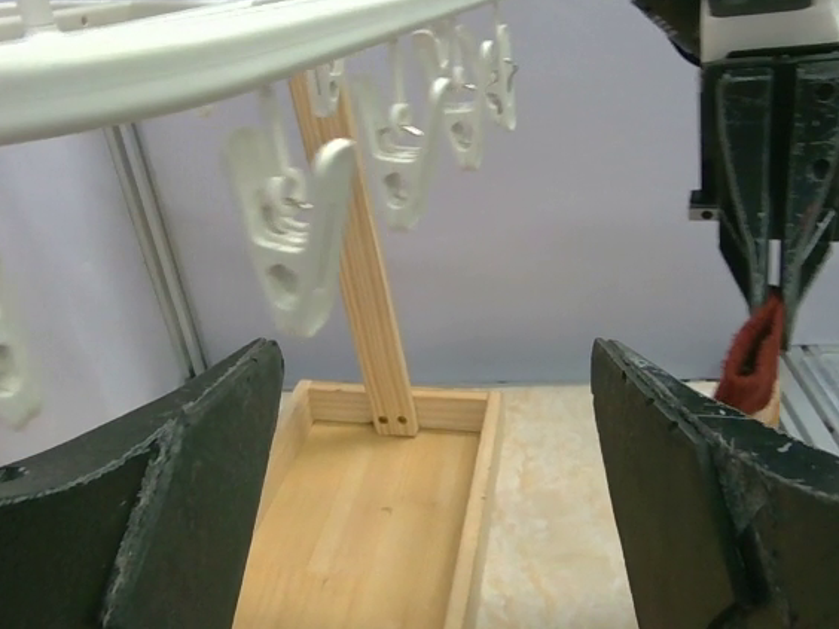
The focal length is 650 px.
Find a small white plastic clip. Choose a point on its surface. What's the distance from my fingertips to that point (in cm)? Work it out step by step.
Where the fingertips would meet: at (432, 356), depth ≈ 14.9 cm
Small white plastic clip: at (298, 246), depth ≈ 15.8 cm
Forward = object depth - fingertip depth = 15.8 - 14.9 = 0.9 cm
Right of the fingertips ≈ -3.3 cm
Down from the fingertips ≈ -2.6 cm
Straight-line distance = √(forward² + right² + down²) = √(0.9² + (-3.3)² + (-2.6)²) = 4.3 cm
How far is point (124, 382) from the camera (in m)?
0.756
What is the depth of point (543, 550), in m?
0.574
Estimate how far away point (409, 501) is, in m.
0.631
